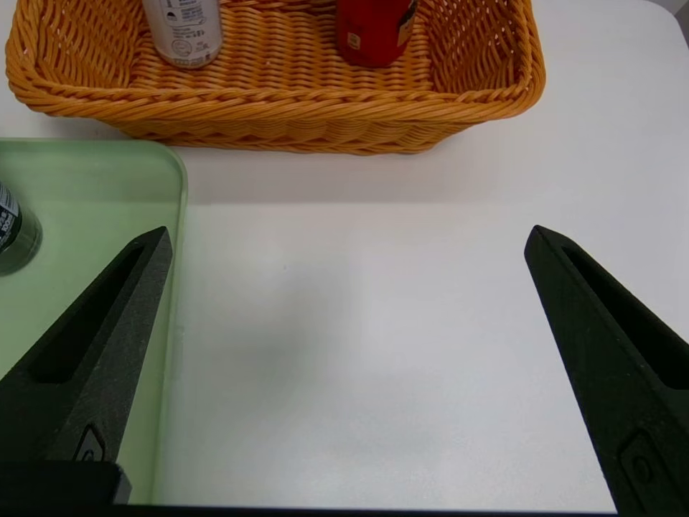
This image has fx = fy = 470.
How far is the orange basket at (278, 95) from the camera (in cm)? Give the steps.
Actual size ≈ 29.1 cm
Edges: (8, 77), (545, 77)
Size in the image = 545 - 8 = 537 px
Depth = focal length · actual size / size in the image = 470 · 29.1 / 537 = 25.5 cm
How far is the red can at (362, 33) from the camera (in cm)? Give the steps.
Actual size ≈ 5.2 cm
Edges: (336, 33), (410, 33)
Size in the image = 410 - 336 = 74 px
Depth = focal length · actual size / size in the image = 470 · 5.2 / 74 = 33.0 cm
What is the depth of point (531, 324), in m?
0.296
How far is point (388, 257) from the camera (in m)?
0.310
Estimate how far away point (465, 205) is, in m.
0.327
